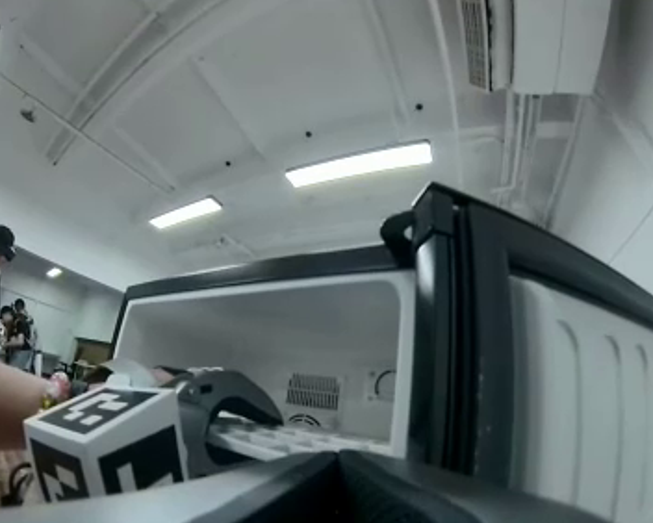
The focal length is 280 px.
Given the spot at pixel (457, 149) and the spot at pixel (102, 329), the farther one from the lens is the spot at pixel (102, 329).
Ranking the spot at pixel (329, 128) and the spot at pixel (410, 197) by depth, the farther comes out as the spot at pixel (410, 197).
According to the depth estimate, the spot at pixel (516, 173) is 2.3m from the camera.
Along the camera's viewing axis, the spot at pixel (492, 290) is 0.1m out.
